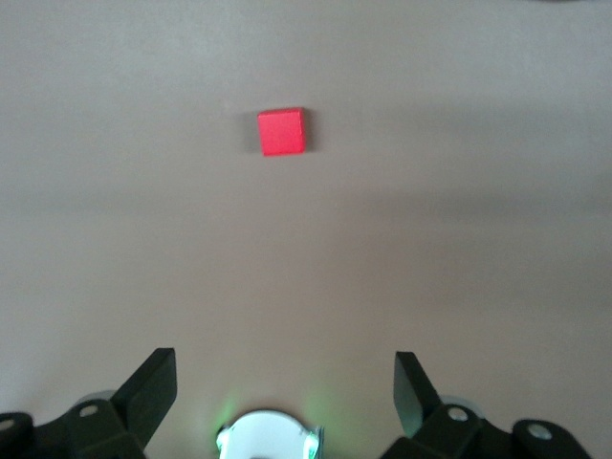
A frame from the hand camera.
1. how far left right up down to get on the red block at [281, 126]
0.021 metres left and 0.161 metres up, roughly.
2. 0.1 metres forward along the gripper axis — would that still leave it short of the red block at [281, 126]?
yep
